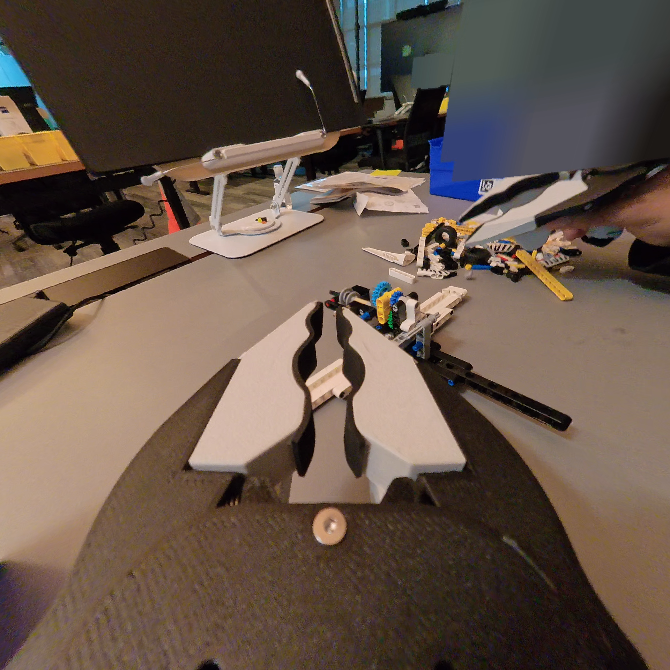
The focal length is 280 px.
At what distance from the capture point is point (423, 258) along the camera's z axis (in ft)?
1.214

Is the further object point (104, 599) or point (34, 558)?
point (34, 558)

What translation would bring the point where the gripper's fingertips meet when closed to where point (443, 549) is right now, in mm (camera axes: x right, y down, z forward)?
(18, 51, -105)

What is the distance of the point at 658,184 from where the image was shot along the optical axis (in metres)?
0.231

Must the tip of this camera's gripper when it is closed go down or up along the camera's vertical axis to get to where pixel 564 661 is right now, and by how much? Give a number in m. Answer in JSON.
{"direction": "down", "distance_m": 0.058}

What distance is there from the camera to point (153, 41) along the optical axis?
315 millimetres

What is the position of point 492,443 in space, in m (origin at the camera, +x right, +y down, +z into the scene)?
(0.039, 0.027, 0.069)

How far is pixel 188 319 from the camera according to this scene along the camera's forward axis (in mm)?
327

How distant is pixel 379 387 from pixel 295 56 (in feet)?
1.844

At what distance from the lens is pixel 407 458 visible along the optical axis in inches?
2.57

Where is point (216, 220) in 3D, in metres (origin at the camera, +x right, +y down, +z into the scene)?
(-0.206, -0.198, 0.488)

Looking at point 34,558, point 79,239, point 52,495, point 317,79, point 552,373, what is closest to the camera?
point 34,558

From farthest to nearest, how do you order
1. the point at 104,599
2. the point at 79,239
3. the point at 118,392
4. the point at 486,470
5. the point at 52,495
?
the point at 79,239, the point at 118,392, the point at 52,495, the point at 486,470, the point at 104,599

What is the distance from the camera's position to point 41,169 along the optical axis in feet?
3.615

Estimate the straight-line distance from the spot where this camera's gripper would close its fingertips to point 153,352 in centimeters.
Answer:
22.9

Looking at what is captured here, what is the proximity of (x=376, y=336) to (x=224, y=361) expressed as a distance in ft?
0.656

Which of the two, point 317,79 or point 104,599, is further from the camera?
point 317,79

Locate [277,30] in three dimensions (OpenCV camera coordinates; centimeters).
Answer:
(-8.4, -44.0, 40.7)

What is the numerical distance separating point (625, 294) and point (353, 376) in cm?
35.9

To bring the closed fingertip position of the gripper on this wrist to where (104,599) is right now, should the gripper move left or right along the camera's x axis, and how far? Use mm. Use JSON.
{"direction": "left", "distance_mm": 35}

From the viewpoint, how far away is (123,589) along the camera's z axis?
0.141 feet

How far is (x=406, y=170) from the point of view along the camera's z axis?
232.1cm

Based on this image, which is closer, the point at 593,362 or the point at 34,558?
the point at 34,558

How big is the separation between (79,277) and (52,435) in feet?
1.083

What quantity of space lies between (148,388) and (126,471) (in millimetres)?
219

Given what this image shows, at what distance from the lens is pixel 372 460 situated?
0.071m

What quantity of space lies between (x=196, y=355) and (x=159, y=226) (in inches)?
131.56
